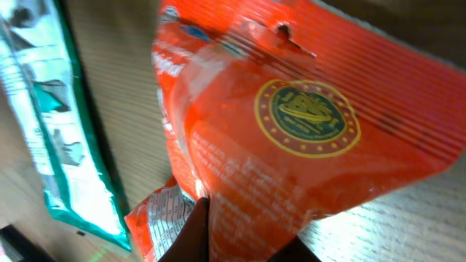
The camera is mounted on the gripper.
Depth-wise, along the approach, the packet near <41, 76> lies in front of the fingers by 3.8 inches.
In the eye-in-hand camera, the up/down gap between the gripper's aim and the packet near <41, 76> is 1.4 inches up.
